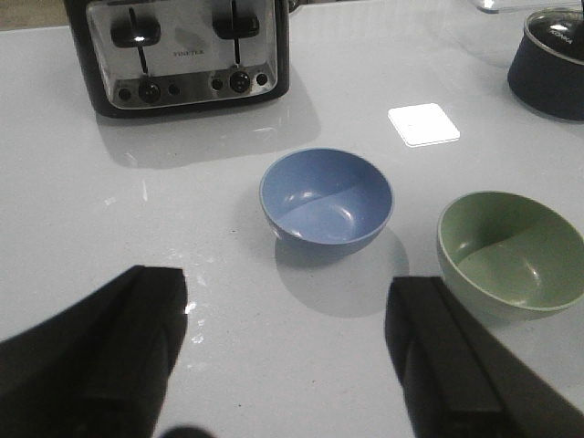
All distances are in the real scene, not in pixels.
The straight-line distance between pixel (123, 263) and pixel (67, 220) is 9 cm.
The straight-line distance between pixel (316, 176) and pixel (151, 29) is 25 cm.
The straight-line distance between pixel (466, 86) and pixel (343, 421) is 53 cm.
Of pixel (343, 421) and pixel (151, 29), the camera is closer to pixel (343, 421).
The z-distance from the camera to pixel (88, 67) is 54 cm.
